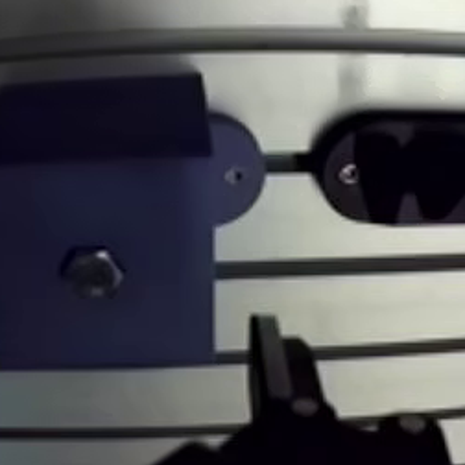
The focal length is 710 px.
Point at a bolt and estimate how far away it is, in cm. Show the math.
Position in the image: (95, 274)
Opposite edges: (61, 273), (122, 273)
Size in pixels = 122 - 61 = 61 px
Actual size ≈ 1.8 cm
Distance from the camera = focal length * actual size / size in pixels = 710 * 1.8 / 61 = 21.0 cm
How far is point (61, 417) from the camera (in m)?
0.346
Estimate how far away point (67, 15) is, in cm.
23.6
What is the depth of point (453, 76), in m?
0.253
